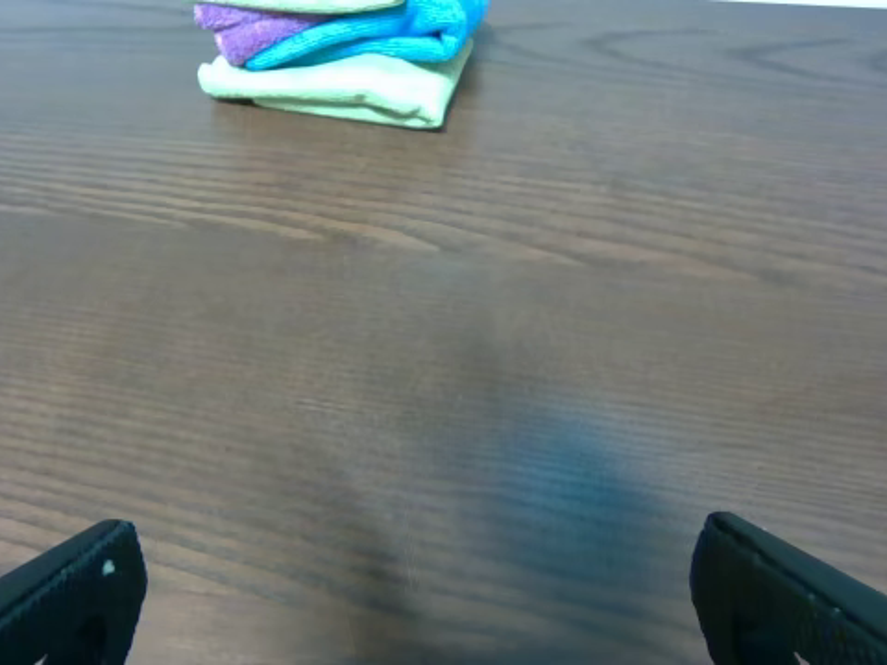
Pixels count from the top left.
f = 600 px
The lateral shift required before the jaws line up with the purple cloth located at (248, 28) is 9.8 cm left.
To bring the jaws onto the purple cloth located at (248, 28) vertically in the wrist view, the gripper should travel 7.9 cm up.
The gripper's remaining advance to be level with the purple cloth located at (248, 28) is 34.2 cm.
